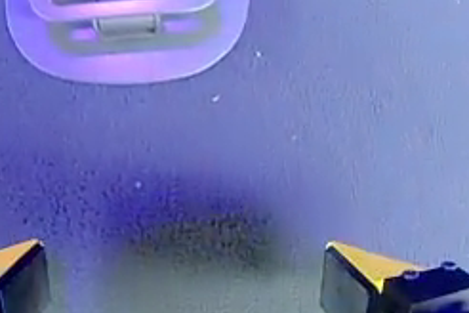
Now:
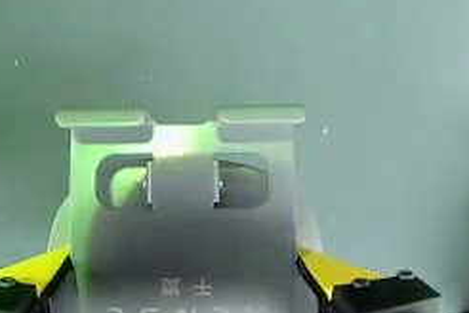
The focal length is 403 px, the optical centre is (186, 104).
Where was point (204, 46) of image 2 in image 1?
[303, 311]
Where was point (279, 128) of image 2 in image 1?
moved
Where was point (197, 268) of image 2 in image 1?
moved
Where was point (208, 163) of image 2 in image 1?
moved
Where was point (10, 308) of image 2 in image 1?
on the gripper
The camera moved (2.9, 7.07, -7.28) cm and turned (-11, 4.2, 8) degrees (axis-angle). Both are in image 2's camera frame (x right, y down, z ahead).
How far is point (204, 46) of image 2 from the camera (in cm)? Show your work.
Match in image 1: (303, 311)
Lens distortion: too large to triangulate
Depth ≈ 20.7 cm
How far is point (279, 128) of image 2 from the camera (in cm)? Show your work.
Match in image 1: it moved, so can't triangulate
Depth ≈ 10.5 cm
